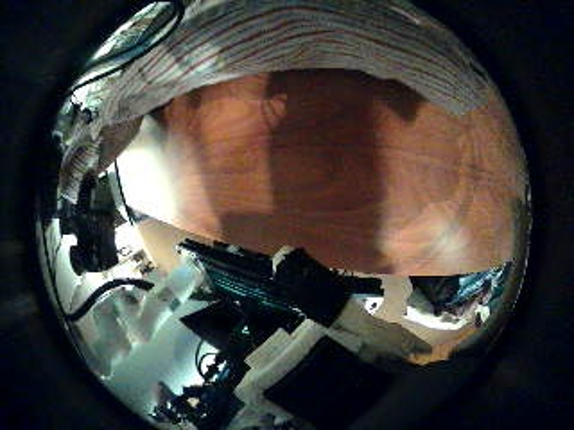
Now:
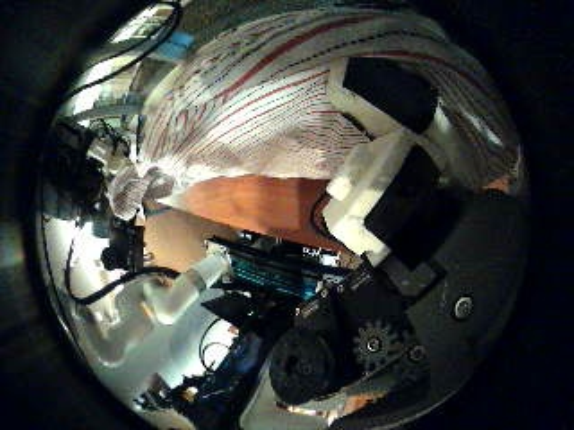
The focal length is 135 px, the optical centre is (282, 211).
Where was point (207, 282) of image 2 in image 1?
[179, 296]
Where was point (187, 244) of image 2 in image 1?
hidden
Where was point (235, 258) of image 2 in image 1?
[209, 267]
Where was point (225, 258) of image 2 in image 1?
[198, 267]
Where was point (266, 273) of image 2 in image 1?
[243, 284]
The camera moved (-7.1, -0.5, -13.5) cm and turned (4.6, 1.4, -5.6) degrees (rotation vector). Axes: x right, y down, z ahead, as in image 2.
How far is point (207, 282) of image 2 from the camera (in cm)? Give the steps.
In image 1: (179, 296)
Lens distortion: too large to triangulate
Depth by eye: about 39.4 cm
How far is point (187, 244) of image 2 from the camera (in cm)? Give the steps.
In image 1: hidden, so can't triangulate
Depth by eye: about 182.1 cm
